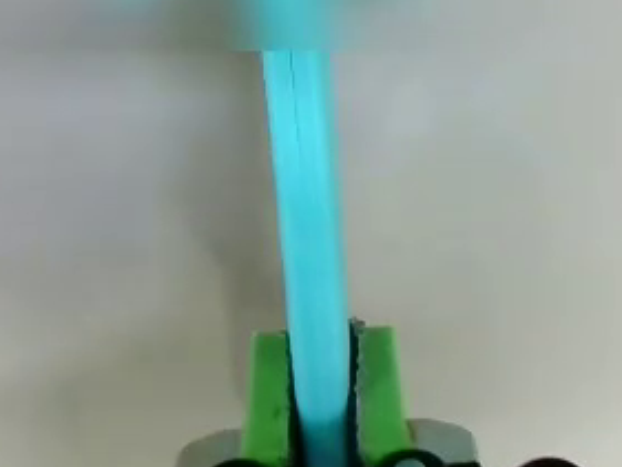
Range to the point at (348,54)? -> 18.3 cm
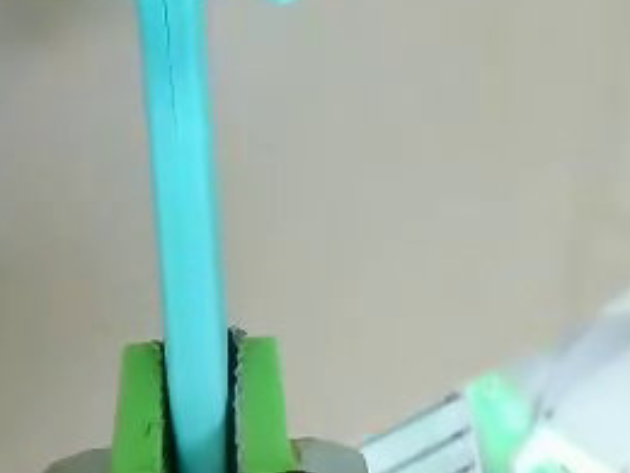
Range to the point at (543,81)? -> 38.3 cm
